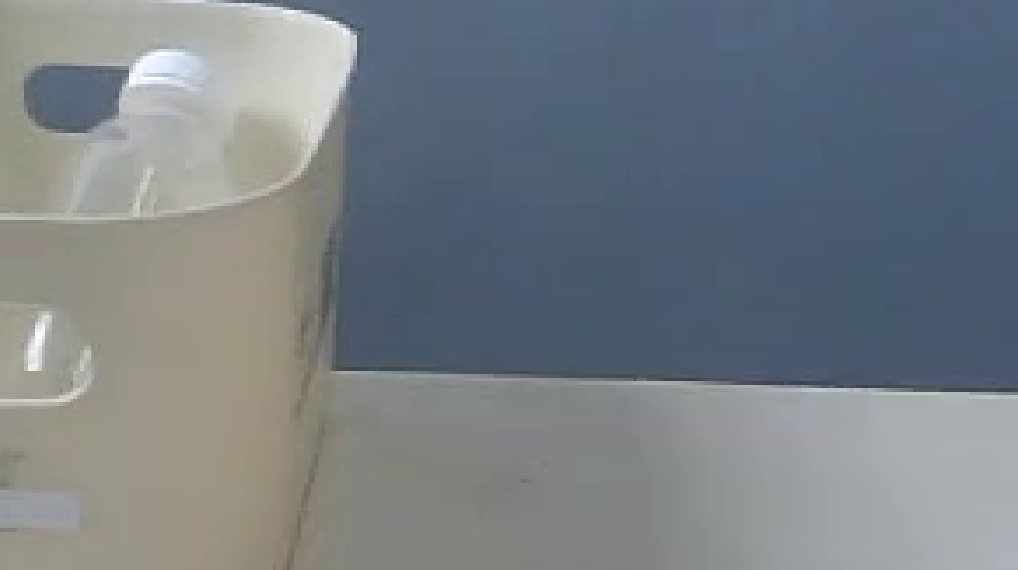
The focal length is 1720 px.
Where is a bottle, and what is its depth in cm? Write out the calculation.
Pixel: (159, 155)
Opposite edges: (92, 132), (229, 132)
Apparent span = 229 - 92 = 137 px
True span ~ 4.7 cm
Distance = focal length * true span / apparent span = 1720 * 4.7 / 137 = 59.0 cm
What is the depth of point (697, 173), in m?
0.950
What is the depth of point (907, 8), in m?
0.905
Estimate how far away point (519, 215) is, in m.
0.964
